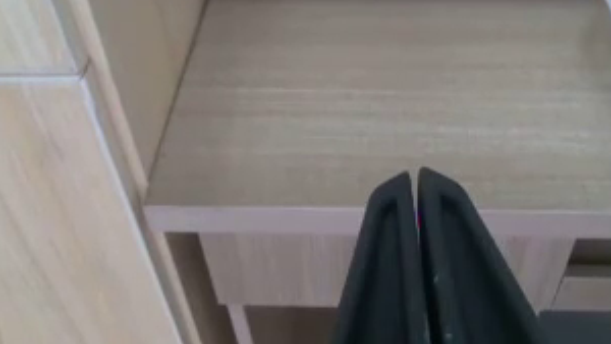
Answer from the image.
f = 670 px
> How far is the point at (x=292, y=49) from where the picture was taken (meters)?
0.578 m
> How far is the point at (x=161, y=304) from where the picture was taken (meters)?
0.539 m
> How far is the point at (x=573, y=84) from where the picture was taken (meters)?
0.533 m
